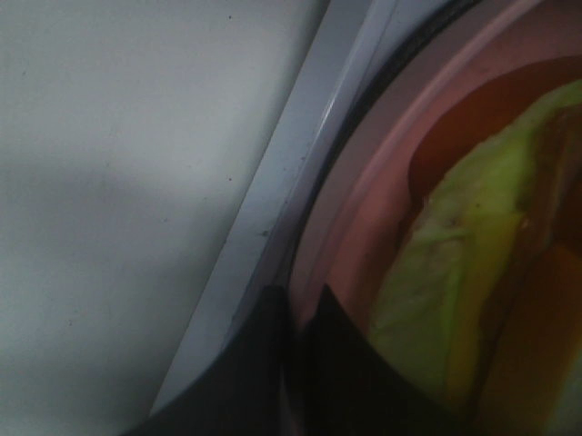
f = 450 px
camera proximity the surface at (359,83) vs the surface at (109,366): The surface at (359,83)
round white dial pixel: Not in frame
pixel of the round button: Not found
plate position in the image: (364,226)
